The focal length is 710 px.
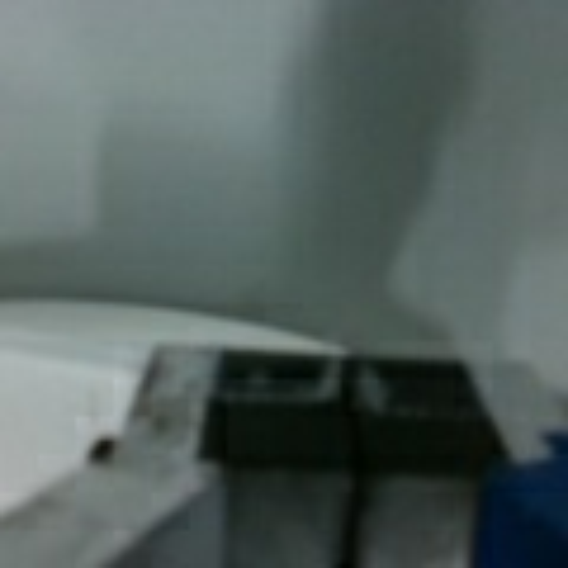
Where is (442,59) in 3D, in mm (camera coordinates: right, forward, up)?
(13, 69, 24)

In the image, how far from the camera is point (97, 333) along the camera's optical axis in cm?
7.1

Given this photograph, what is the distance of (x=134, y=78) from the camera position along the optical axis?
71 millimetres

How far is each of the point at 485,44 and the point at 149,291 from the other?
4.4 centimetres

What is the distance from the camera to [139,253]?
0.08m

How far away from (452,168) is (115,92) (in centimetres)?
3.5

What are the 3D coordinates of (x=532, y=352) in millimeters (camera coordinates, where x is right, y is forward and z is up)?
(26, 83, -5)

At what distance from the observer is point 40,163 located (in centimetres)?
7.6

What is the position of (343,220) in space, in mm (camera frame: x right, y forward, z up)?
(4, 77, 9)

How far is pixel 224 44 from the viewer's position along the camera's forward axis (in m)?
0.07

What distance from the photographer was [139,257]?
0.261 ft

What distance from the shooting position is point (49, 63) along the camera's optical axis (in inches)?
2.80

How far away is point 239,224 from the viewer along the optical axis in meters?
0.08

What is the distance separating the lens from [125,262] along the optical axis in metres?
0.08

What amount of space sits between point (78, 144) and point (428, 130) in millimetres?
36
